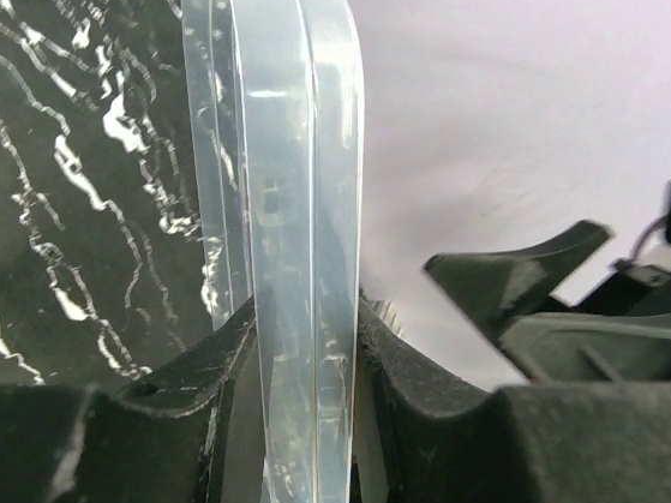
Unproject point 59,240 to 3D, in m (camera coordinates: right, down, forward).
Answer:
(-0.167, -0.007, 0.276)

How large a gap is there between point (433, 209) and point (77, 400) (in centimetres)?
60.1

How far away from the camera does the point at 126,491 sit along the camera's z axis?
0.04 metres

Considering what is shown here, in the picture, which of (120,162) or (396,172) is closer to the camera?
(120,162)

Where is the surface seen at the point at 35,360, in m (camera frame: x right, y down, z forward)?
(-0.169, 0.062, 0.257)

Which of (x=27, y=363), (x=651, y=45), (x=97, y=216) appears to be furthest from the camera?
(x=651, y=45)

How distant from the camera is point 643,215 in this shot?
21.33 inches

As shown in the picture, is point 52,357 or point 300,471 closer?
point 300,471

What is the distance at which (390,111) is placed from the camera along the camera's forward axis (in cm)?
55.5

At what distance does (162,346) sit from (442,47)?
1.335 ft

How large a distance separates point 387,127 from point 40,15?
1.246ft

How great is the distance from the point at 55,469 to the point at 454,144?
566 mm

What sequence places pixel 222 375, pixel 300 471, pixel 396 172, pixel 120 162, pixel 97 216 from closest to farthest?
pixel 222 375 < pixel 300 471 < pixel 97 216 < pixel 120 162 < pixel 396 172

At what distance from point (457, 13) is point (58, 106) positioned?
1.271 ft

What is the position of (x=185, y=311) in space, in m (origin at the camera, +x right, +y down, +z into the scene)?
(-0.118, 0.047, 0.365)

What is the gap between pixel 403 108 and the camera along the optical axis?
0.55 m

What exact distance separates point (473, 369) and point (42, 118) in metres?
0.68

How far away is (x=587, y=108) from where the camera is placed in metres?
0.50

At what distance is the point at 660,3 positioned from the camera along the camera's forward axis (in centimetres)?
43.1

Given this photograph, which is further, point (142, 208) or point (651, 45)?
point (651, 45)

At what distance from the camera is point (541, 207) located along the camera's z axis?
0.57 metres

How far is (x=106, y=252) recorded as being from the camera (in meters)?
0.30

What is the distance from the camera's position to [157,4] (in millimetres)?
366
